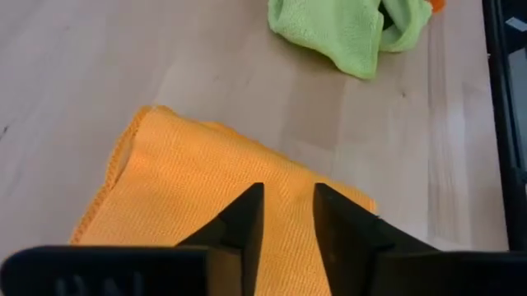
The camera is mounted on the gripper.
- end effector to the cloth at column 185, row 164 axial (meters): 0.048
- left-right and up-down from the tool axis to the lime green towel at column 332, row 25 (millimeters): 47 to the right, then 79 up
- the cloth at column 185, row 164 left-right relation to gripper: left
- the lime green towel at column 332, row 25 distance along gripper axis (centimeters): 15.9
